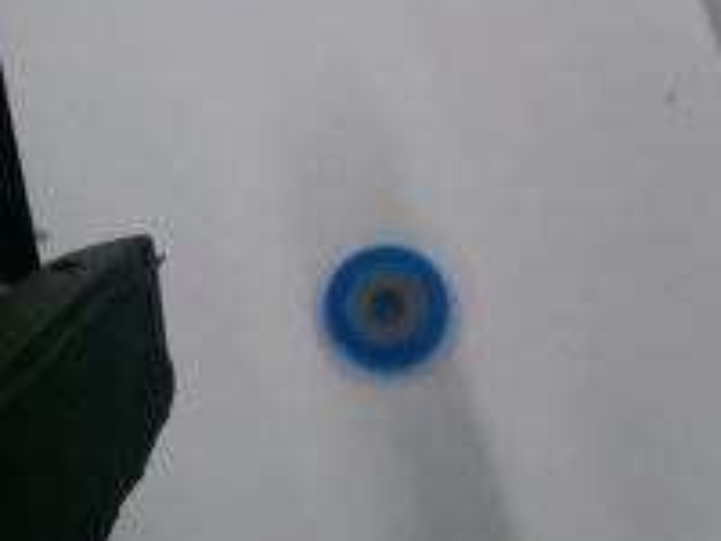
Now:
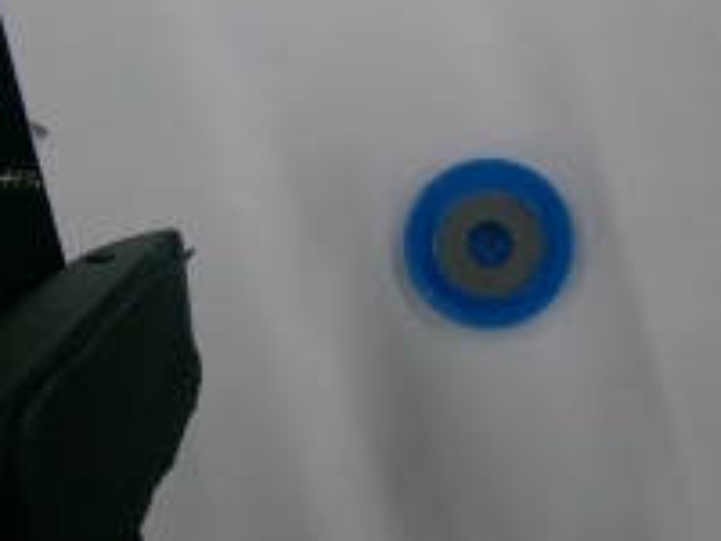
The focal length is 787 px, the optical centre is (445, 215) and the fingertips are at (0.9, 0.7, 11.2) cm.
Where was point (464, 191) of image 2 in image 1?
[367, 267]
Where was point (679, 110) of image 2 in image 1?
[522, 208]
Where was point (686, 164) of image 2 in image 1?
[530, 246]
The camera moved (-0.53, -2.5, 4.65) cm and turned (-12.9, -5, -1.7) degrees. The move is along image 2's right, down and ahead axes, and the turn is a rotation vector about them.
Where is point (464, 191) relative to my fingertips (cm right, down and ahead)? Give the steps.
Match in image 1: (367, 267)
Lens distortion: small
With the camera's turn undone = (367, 267) rotated by (12.9, 5, 1.7) degrees = (437, 87)
Parallax in y = 87 - 191 = -104 px
Pixels from centre = 87 - 215 = -128 px
Depth = (focal length * move down - pixels from centre * move ahead) / parallax = (787 * (-2.5) - (-128) * 4.65) / (-104) = (-1967.5 - (-595.2)) / (-104) = -1372.3 / (-104) = 13.2 cm
Right of the camera = (x - centre x) * depth / focal length = (464 - 445) * 13.2 / 787 = 0.3 cm
Down from the camera = (y - centre y) * depth / focal length = (191 - 215) * 13.2 / 787 = -0.4 cm
From the fingertips = (right, down, depth) - fingertips = (0.3, -0.4, 13.2) - (0.9, 0.7, 11.2) = (-0.6, -1.1, 2.0) cm
If I closed now, would that point be between the fingertips? no
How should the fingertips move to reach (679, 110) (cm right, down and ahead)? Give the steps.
Match in image 1: (522, 208)
Lens distortion: small
With the camera's turn undone = (522, 208) rotated by (12.9, 5, 1.7) degrees = (598, 30)
Parallax in x = 598 - 679 = -81 px
Pixels from centre = 598 - 445 = 153 px
Depth = (focal length * move right - pixels from centre * move ahead) / parallax = (787 * (-0.53) - 153 * 4.65) / (-81) = (-417.11 - 711.45) / (-81) = -1128.56 / (-81) = 13.9 cm
Right of the camera = (x - centre x) * depth / focal length = (679 - 445) * 13.9 / 787 = 4.1 cm
Down from the camera = (y - centre y) * depth / focal length = (110 - 215) * 13.9 / 787 = -1.9 cm
From the fingertips = (right, down, depth) - fingertips = (4.1, -1.9, 13.9) - (0.9, 0.7, 11.2) = (3.2, -2.6, 2.7) cm
If I closed now, would that point be between the fingertips? no
